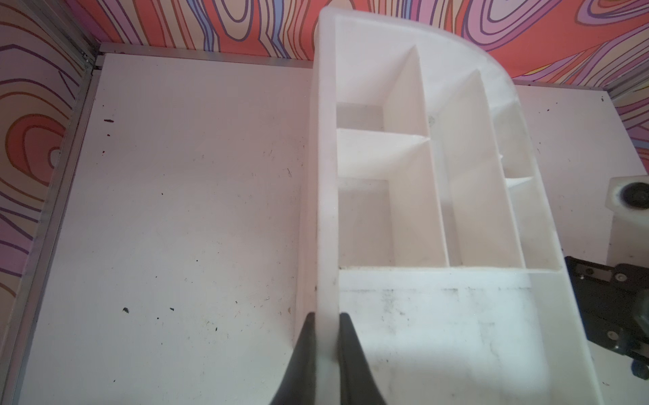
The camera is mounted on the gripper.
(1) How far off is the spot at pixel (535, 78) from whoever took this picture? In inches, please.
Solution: 22.1 inches
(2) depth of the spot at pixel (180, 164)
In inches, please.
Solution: 13.9 inches
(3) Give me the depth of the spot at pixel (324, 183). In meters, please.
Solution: 0.099 meters
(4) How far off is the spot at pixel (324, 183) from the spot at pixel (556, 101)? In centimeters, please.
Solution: 73.1 centimeters
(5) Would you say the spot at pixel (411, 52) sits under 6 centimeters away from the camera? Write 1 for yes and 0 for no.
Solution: 0
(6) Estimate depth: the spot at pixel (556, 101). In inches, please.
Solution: 21.1 inches
